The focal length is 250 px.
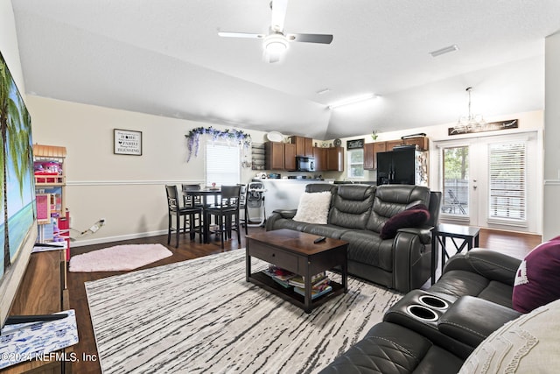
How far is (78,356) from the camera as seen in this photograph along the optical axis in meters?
1.60

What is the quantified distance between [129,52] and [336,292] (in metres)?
4.00

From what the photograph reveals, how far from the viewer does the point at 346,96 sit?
18.2 ft

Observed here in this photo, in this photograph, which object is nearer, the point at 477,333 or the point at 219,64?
the point at 477,333

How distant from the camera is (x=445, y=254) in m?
2.82

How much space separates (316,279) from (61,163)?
333cm

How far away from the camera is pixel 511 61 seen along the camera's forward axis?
395 cm

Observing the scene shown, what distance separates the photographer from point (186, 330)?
6.10 ft

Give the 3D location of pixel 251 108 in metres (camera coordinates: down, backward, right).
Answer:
(-1.70, -5.50, -0.62)

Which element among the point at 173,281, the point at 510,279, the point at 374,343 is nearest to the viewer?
the point at 374,343

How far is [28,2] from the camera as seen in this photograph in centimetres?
253

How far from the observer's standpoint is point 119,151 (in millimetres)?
4453

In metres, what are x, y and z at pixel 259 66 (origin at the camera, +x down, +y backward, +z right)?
(-1.88, -3.96, -0.32)

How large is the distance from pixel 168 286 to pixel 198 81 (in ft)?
10.9

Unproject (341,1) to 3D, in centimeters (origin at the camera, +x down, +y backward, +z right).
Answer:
(-183, -251, 61)

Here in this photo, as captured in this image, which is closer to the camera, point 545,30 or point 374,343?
point 374,343

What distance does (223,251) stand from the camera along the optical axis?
3818mm

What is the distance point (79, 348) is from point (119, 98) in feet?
12.6

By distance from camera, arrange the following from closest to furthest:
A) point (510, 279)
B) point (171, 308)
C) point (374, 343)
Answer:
point (374, 343), point (510, 279), point (171, 308)

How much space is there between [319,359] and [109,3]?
11.8 ft

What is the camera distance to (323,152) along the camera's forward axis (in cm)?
779

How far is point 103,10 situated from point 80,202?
2.91 m

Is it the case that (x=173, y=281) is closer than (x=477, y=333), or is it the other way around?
(x=477, y=333)
